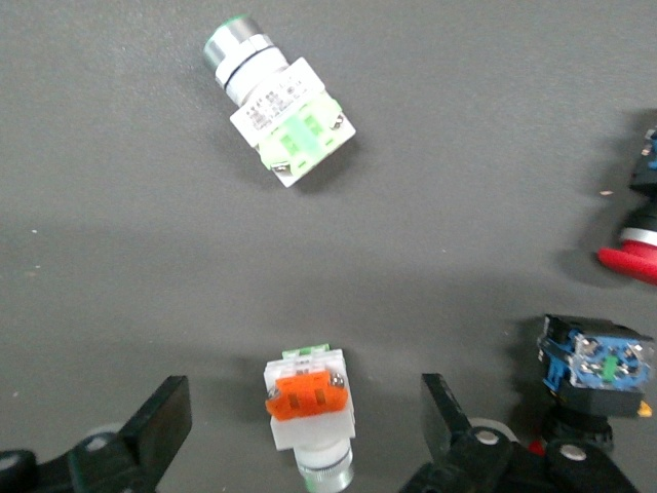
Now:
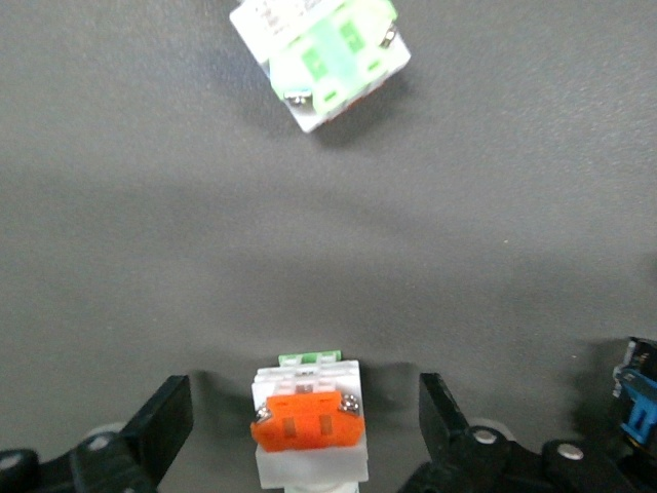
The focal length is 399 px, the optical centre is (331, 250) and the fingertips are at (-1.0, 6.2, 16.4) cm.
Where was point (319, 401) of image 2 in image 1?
[313, 379]
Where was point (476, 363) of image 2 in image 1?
[433, 344]
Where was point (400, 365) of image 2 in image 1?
[374, 349]
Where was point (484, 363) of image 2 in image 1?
[438, 344]
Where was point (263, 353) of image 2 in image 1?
[270, 350]
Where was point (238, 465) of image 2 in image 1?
[257, 433]
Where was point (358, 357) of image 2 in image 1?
[342, 347]
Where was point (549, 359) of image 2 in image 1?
[488, 337]
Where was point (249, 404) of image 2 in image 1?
[263, 386]
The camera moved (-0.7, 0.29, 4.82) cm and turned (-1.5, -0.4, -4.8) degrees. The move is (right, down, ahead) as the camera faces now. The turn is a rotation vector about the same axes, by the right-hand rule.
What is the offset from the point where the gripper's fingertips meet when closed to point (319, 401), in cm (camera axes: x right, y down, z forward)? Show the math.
In image 1: (313, 379)
Lens distortion: small
Corrected for the turn = (313, 379) rotated by (1.5, 0.4, 4.8) degrees = (306, 366)
Parallax in y = 366 − 401 = -35 px
Pixels from centre = 366 − 250 = 116 px
Depth = (focal length × move down − pixels from centre × move ahead) ÷ parallax = (399 × 0.29 − 116 × 4.82) ÷ (-35) = (115.71 − 559.12) ÷ (-35) = -443.41 ÷ (-35) = 12.7 cm
Right of the camera = (x − centre x) × depth ÷ focal length = (319 − 331) × 12.7 ÷ 399 = -0.4 cm
Down from the camera = (y − centre y) × depth ÷ focal length = (401 − 250) × 12.7 ÷ 399 = 4.8 cm
Offset = (right, down, depth) − fingertips = (-0.4, 4.8, 12.7) − (-1.0, 6.2, 16.4) = (0.6, -1.4, -3.7) cm
If I closed now, would that point be between the fingertips? maybe
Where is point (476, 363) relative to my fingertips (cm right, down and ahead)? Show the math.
In image 1: (433, 344)
Lens distortion: small
Corrected for the turn = (433, 344) rotated by (1.5, 0.4, 4.8) degrees = (428, 341)
Parallax in x = 428 − 476 = -48 px
Pixels from centre = 428 − 331 = 97 px
Depth = (focal length × move right − pixels from centre × move ahead) ÷ parallax = (399 × (-0.7) − 97 × 4.82) ÷ (-48) = (-279.3 − 467.54) ÷ (-48) = -746.84 ÷ (-48) = 15.6 cm
Right of the camera = (x − centre x) × depth ÷ focal length = (476 − 331) × 15.6 ÷ 399 = 5.7 cm
Down from the camera = (y − centre y) × depth ÷ focal length = (363 − 250) × 15.6 ÷ 399 = 4.4 cm
Offset = (right, down, depth) − fingertips = (5.7, 4.4, 15.6) − (-1.0, 6.2, 16.4) = (6.7, -1.8, -0.8) cm
If I closed now, would that point be between the fingertips? no
